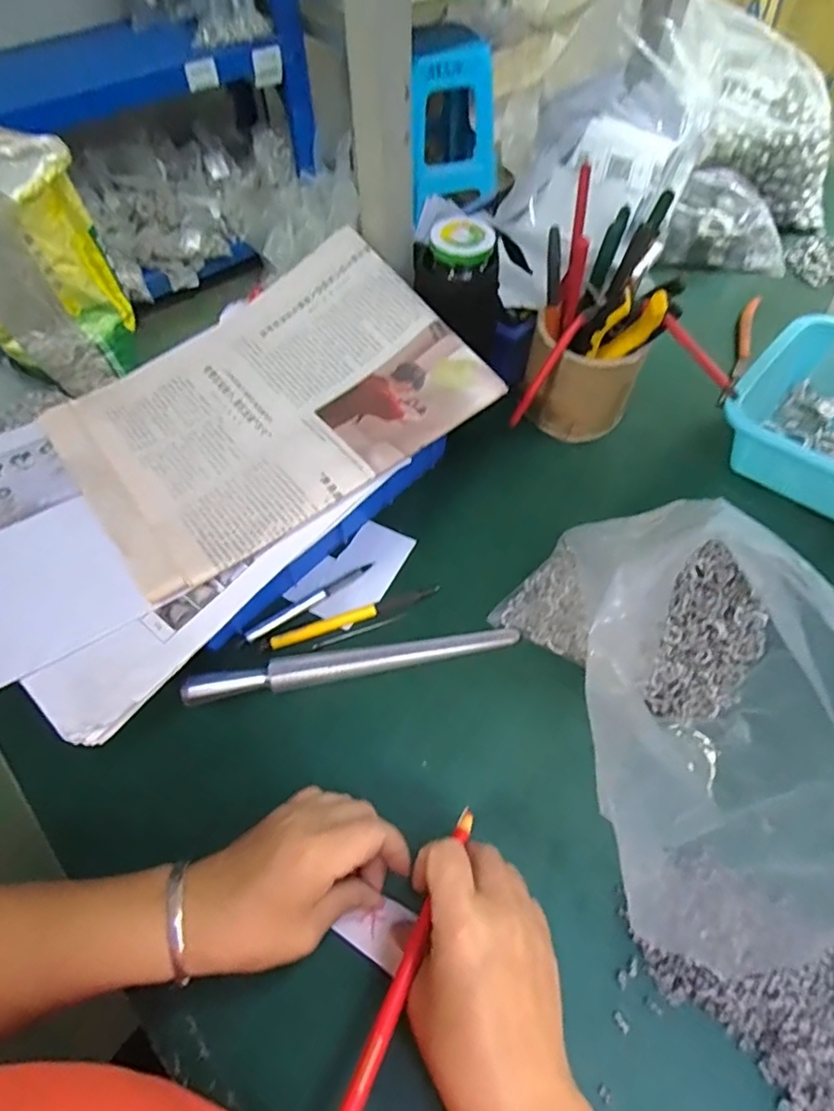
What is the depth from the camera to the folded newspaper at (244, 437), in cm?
42.3
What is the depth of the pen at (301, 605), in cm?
45.6
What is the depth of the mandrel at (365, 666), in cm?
42.3
